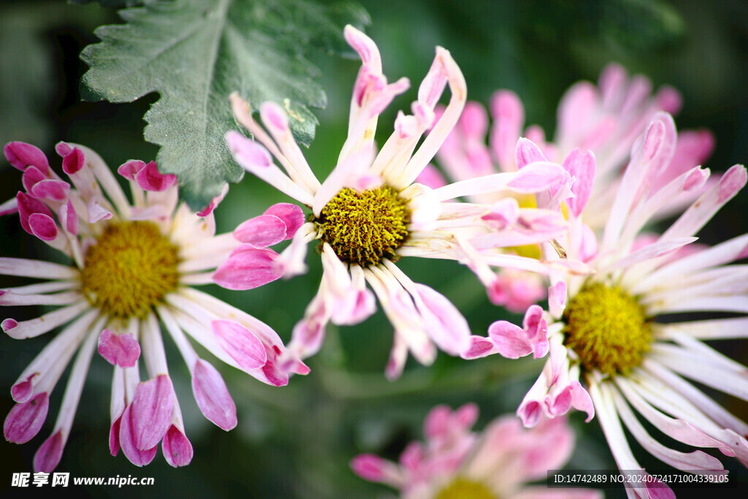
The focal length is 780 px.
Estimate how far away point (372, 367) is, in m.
0.220
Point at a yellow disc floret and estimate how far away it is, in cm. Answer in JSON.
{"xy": [129, 269], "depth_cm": 13.4}
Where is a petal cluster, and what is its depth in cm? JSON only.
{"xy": [418, 199], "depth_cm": 12.7}
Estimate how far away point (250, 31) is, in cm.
14.3
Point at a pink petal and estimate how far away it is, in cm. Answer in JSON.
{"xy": [505, 126], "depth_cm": 18.4}
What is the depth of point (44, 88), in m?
0.155
